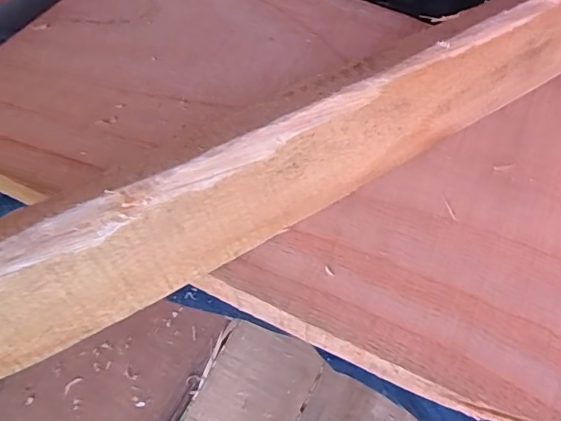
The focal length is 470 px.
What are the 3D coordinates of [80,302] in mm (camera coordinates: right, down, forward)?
(-69, 31, 180)

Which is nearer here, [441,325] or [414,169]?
[441,325]

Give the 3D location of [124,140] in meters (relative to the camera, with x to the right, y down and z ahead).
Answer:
(-0.075, -0.035, 0.239)

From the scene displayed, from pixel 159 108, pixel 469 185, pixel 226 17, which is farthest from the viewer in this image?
pixel 226 17

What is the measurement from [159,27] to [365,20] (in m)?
0.125

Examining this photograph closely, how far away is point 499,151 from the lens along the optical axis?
229 millimetres

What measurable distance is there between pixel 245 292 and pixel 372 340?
0.180 feet

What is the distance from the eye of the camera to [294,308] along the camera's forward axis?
0.195 meters

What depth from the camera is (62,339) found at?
0.603ft

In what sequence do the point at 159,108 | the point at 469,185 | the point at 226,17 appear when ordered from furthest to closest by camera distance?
the point at 226,17 → the point at 159,108 → the point at 469,185

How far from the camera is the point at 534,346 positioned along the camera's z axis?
18.4 cm

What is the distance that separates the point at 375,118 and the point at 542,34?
0.112 m

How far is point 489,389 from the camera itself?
0.177 meters

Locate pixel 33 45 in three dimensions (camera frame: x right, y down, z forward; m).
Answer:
(-0.137, -0.094, 0.274)

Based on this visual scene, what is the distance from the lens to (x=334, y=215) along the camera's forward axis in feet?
0.706

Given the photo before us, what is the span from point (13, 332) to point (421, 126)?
0.587 feet

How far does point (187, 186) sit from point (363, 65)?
0.312 ft

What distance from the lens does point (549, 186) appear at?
21.8 centimetres

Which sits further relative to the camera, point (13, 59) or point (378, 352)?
point (13, 59)

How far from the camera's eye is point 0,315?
170 mm

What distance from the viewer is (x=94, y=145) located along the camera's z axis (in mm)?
237

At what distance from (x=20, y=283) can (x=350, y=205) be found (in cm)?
12.9
